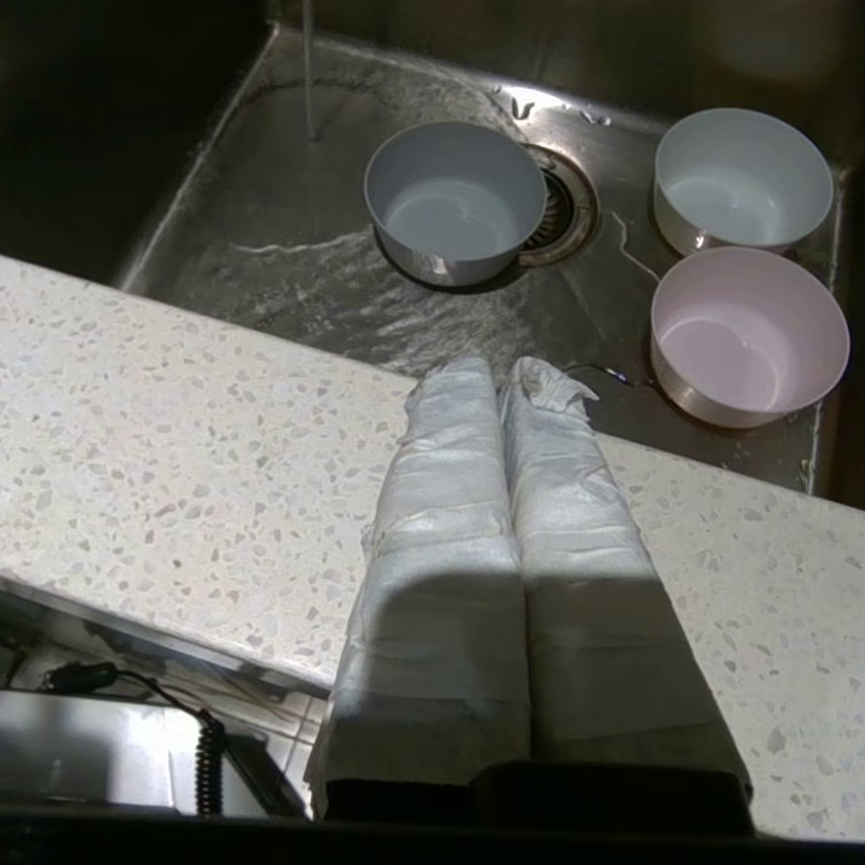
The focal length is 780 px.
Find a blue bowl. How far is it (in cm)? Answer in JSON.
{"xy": [455, 201], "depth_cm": 55.2}
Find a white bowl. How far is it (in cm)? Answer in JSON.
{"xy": [741, 178], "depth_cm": 56.5}
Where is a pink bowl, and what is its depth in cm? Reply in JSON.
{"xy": [747, 332], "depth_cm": 50.8}
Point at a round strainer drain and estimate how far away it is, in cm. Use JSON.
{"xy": [564, 214], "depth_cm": 56.3}
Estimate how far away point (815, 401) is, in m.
0.458
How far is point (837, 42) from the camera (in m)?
0.517
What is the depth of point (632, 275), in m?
0.544
